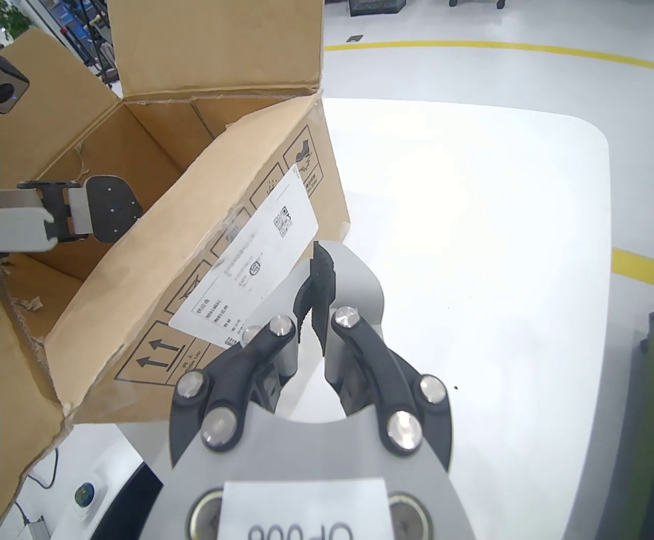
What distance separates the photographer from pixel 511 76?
4.216ft

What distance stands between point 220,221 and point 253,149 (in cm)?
6.0

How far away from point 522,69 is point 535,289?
186.0 centimetres

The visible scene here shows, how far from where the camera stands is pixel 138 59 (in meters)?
0.260

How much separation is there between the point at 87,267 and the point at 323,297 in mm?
372

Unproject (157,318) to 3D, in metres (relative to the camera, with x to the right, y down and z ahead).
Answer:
(-0.083, 0.030, 0.127)

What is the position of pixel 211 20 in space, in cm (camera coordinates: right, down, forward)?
(-8.8, -20.0, 19.2)

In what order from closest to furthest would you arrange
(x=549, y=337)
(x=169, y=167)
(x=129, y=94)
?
(x=549, y=337) < (x=129, y=94) < (x=169, y=167)

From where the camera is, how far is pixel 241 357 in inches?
2.93

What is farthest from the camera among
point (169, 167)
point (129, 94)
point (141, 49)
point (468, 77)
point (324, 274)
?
point (468, 77)

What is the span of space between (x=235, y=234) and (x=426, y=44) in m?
2.286

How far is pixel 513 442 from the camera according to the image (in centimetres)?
17.0

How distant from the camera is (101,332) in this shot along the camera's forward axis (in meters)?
0.127

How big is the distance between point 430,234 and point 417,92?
1572 mm

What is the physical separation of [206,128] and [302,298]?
10.20 inches

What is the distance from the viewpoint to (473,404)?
189 mm

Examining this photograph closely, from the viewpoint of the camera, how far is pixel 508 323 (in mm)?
209

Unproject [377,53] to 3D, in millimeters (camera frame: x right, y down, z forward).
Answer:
(446, -1530, 1737)

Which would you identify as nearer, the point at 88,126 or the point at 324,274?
the point at 324,274

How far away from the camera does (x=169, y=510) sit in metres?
0.044

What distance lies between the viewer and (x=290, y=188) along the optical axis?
178 mm

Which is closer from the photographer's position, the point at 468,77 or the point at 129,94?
the point at 129,94

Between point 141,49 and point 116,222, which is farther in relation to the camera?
point 141,49
